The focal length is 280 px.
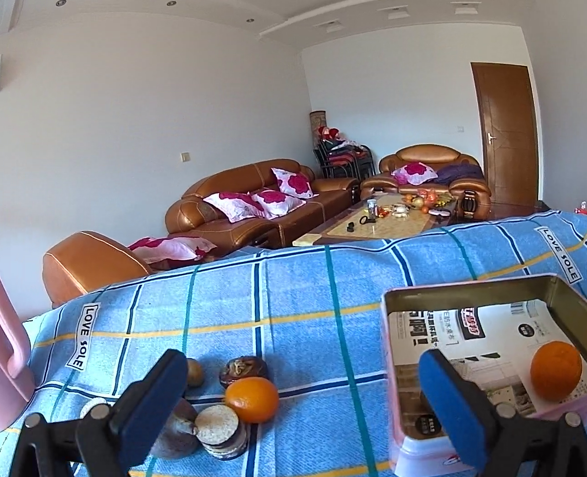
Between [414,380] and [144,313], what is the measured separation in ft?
0.949

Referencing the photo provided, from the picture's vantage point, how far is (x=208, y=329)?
10.37 inches

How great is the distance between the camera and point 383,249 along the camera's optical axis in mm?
314

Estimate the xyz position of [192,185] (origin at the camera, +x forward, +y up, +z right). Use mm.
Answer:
(2594, 540, -983)

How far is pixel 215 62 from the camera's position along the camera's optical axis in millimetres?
2697

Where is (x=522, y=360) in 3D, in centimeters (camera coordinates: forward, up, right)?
(16.0, -9.6, 19.6)

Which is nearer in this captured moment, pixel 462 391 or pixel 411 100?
pixel 462 391

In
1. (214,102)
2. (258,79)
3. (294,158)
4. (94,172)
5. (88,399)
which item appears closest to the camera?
(88,399)

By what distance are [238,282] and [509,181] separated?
4323 mm

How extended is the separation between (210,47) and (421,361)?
3558mm

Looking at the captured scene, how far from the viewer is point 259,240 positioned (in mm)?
2008

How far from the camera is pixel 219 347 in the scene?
250mm

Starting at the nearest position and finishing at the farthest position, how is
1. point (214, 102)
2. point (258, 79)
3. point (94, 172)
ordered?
point (94, 172) < point (214, 102) < point (258, 79)

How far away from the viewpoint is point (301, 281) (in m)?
0.287

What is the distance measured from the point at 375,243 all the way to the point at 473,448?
0.293 m

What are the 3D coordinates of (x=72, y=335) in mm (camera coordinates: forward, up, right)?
(267, -116, -295)

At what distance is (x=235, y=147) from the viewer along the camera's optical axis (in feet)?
9.975

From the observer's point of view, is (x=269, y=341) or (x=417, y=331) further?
(x=269, y=341)

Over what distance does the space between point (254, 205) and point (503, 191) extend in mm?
3496

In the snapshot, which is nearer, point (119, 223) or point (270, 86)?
point (119, 223)

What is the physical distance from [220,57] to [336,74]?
1958 millimetres

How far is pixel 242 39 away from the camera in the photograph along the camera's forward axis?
2.968m

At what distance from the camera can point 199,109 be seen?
2609 millimetres
